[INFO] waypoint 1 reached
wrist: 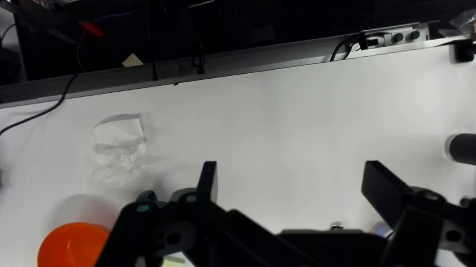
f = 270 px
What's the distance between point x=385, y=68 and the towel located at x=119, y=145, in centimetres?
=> 65.3 centimetres
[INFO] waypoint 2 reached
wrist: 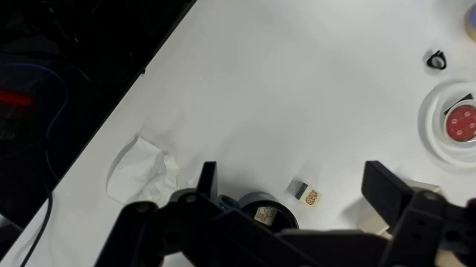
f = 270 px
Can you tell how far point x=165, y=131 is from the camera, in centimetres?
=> 48.0 centimetres
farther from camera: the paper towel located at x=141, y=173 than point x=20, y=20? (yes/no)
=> no
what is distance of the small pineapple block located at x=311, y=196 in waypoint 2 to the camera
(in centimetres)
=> 47.0 centimetres
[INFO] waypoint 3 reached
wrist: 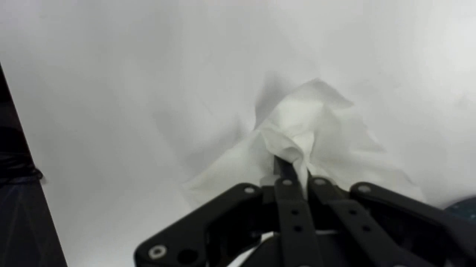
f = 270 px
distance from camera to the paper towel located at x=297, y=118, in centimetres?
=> 15.5 centimetres
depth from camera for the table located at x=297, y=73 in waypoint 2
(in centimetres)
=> 48.6 centimetres
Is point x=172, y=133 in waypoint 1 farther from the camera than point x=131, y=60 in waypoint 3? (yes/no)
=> yes
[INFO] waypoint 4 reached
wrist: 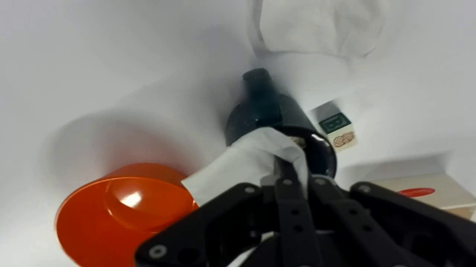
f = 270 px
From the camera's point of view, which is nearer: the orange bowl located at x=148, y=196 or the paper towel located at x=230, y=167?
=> the paper towel
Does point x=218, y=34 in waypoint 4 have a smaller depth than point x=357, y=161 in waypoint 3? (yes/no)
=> no
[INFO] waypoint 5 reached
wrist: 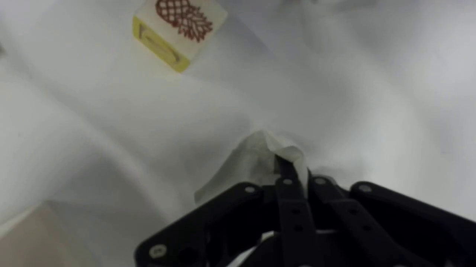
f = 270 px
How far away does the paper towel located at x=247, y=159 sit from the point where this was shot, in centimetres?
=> 16.4 centimetres
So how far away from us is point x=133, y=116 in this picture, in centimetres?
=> 14.4 centimetres
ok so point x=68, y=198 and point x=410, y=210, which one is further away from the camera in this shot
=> point x=68, y=198
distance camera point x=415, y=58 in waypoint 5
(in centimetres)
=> 21.9 centimetres
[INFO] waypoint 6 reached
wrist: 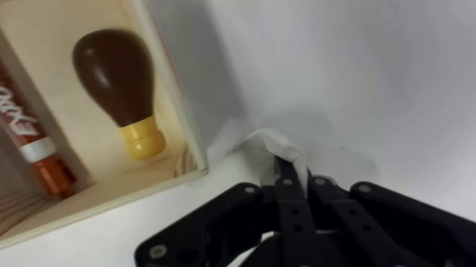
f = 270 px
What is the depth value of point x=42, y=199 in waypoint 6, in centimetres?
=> 17.2 centimetres
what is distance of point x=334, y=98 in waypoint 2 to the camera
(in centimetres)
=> 48.5 centimetres
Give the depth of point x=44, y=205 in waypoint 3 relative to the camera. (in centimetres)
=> 22.0 centimetres
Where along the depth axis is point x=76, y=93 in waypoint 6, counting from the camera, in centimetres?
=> 17.8 centimetres
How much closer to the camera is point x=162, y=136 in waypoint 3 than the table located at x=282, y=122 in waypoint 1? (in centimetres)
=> 45.5 centimetres
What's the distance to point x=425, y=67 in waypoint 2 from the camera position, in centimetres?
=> 49.0 centimetres
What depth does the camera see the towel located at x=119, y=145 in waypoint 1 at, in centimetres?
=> 63.4 centimetres
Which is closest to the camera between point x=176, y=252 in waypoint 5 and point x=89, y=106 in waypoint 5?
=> point x=176, y=252 in waypoint 5
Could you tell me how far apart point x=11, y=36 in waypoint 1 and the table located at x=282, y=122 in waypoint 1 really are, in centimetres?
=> 159.3 centimetres
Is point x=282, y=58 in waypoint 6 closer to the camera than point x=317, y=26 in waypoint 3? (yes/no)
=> no
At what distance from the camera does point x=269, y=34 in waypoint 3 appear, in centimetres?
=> 17.0 centimetres
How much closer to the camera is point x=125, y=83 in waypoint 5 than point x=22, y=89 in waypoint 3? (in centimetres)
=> 4.9 centimetres
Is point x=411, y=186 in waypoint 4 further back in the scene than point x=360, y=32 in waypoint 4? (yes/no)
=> yes
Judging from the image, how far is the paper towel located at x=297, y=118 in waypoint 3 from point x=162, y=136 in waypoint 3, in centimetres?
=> 9.7 centimetres
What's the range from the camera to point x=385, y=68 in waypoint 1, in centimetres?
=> 65.0 centimetres
